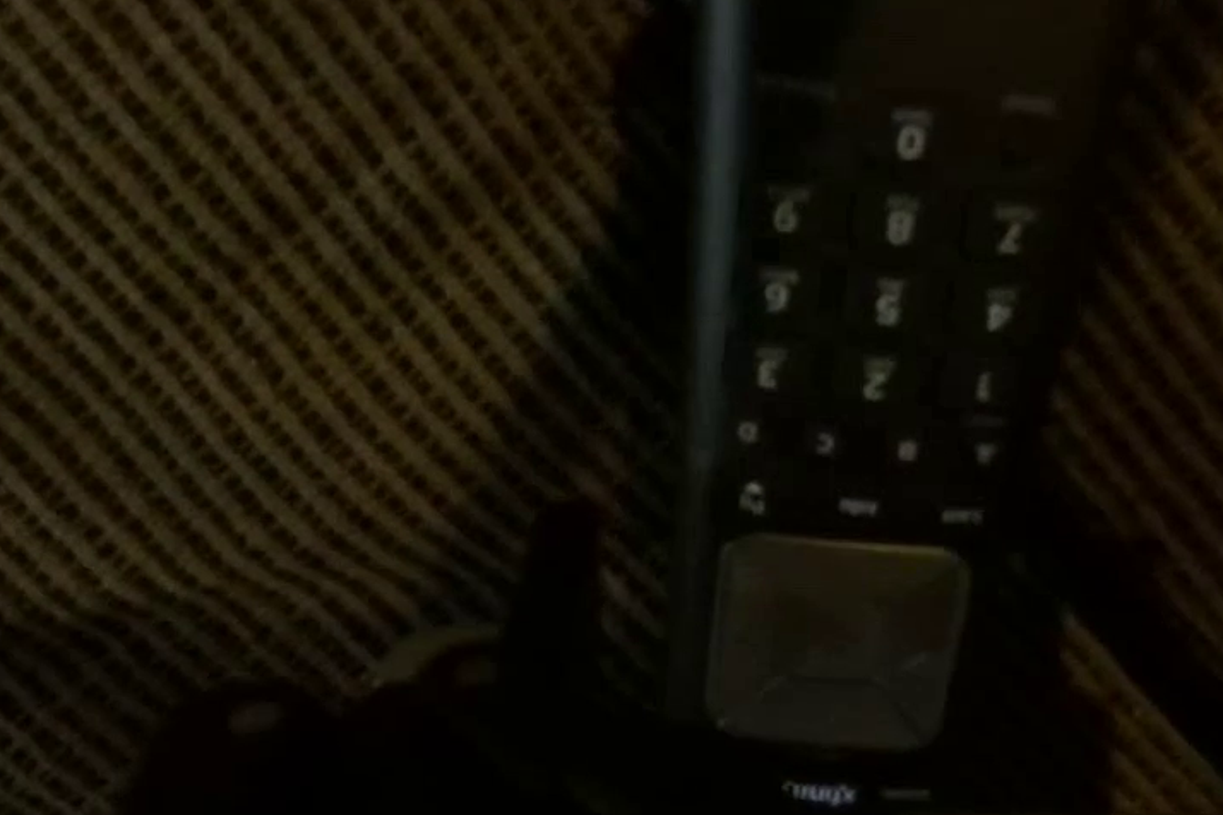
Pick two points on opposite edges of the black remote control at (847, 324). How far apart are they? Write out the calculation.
Actual size ≈ 4.5 cm
Endpoints: (692, 311), (1057, 343)
Size in the image = √((1057 − 692)² + (343 − 311)²) = 366 px
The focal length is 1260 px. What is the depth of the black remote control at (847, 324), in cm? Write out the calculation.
Distance = focal length × actual size / size in the image = 1260 × 4.5 / 366 = 15.5 cm
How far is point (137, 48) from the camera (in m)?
0.163
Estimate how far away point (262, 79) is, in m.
0.166
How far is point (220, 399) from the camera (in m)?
0.177
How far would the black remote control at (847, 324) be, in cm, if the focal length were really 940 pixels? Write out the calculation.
Distance = focal length × actual size / size in the image = 940 × 4.5 / 366 = 11.6 cm
